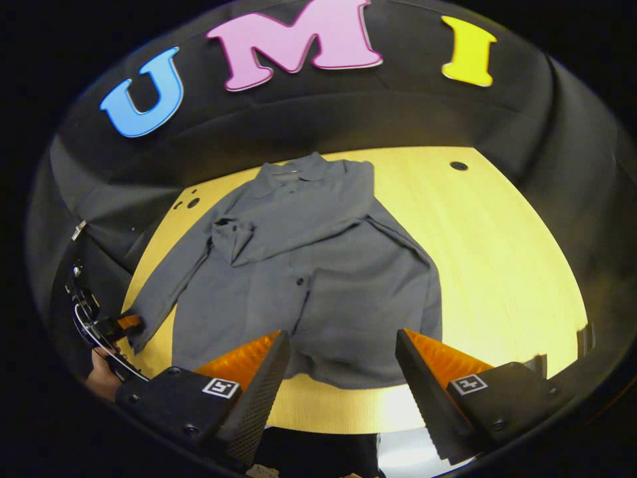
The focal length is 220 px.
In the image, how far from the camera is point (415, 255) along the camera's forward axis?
330 millimetres

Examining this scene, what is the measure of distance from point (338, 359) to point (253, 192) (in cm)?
51.4

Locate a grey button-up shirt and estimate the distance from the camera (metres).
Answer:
[322,291], 0.258 metres

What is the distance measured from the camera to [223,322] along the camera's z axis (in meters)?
0.316

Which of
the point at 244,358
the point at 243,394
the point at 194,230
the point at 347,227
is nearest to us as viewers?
the point at 243,394

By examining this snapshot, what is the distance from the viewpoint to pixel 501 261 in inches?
10.98

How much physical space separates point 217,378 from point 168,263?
51.3 cm

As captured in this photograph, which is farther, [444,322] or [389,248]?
[389,248]

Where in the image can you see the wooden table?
[507,266]

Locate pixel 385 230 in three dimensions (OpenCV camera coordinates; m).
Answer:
(0.124, -0.019, 0.379)

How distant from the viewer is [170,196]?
2.405ft

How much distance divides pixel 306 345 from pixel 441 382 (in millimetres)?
234

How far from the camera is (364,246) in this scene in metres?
0.374

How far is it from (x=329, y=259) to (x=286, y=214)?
0.581 feet

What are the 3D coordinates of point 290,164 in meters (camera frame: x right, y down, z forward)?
(-0.089, -0.260, 0.623)

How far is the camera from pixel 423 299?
28.0 cm

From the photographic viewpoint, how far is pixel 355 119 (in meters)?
0.486

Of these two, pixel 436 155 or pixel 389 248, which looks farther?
pixel 436 155

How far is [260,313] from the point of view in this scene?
0.316 meters
